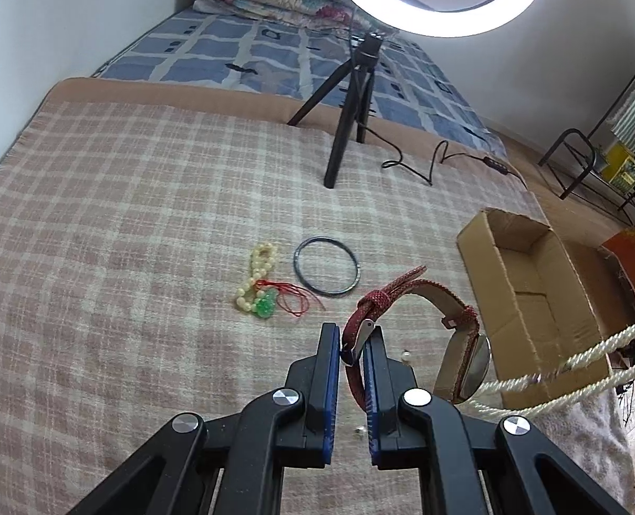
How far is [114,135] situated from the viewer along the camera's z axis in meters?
0.346

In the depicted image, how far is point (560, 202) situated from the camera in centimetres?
146.5

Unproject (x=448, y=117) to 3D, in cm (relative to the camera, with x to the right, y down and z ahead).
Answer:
(33.8, -37.0, 74.2)

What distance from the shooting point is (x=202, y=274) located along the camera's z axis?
0.928 feet

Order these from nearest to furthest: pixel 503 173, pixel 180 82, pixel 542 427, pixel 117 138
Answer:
1. pixel 542 427
2. pixel 117 138
3. pixel 180 82
4. pixel 503 173

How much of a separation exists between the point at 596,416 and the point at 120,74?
999mm

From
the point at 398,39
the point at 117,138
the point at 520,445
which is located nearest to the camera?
the point at 520,445

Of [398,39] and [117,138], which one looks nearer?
[117,138]

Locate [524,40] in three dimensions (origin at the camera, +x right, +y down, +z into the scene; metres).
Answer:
(1.107, -1.211, 1.207)

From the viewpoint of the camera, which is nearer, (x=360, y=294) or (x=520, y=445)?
(x=520, y=445)

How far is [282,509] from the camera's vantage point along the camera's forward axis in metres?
0.187

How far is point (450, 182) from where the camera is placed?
0.501m

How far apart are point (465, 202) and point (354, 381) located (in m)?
0.452

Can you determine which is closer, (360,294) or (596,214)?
(360,294)

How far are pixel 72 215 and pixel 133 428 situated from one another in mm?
221

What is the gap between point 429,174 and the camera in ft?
1.615

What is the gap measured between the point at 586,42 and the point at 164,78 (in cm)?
219.6

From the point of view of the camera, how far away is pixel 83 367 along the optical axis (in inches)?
7.87

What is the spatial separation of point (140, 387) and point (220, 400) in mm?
66

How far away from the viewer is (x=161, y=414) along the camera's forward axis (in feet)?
0.669

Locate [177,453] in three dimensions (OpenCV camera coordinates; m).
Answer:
(-0.032, 0.043, 0.058)

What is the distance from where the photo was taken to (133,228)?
286 millimetres

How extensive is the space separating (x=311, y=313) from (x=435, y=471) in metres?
0.242
